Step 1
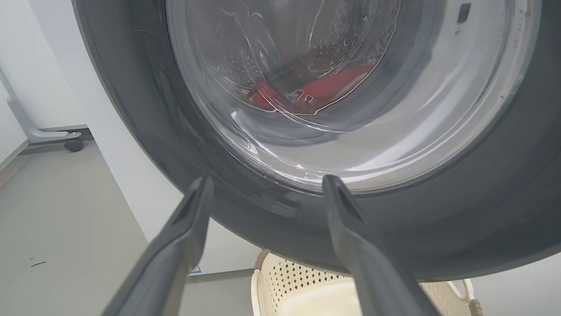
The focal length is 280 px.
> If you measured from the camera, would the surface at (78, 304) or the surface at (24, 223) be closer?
Going with the surface at (78, 304).
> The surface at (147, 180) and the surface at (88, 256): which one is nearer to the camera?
That would be the surface at (147, 180).
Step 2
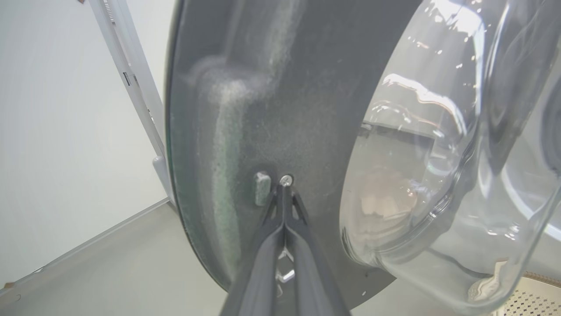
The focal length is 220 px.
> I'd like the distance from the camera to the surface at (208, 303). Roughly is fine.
I'd say 0.48 m.
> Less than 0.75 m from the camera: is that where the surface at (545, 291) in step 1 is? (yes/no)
Yes.
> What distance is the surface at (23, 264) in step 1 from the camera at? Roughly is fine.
It's about 0.58 m away.
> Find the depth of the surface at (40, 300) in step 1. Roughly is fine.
Its depth is about 0.52 m.
